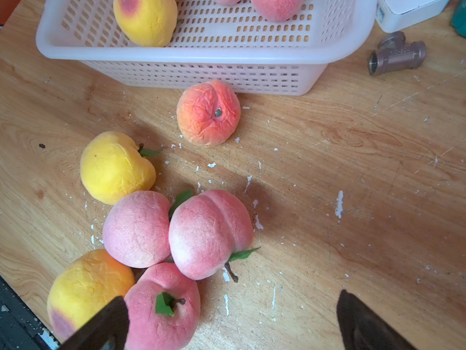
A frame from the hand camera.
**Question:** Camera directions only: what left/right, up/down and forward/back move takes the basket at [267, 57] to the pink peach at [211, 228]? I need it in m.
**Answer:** 0.045 m left / 0.128 m down / 0.011 m forward

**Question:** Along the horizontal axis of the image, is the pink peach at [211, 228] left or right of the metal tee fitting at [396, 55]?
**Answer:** Left

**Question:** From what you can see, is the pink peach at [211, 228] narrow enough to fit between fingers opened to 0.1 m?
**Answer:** Yes

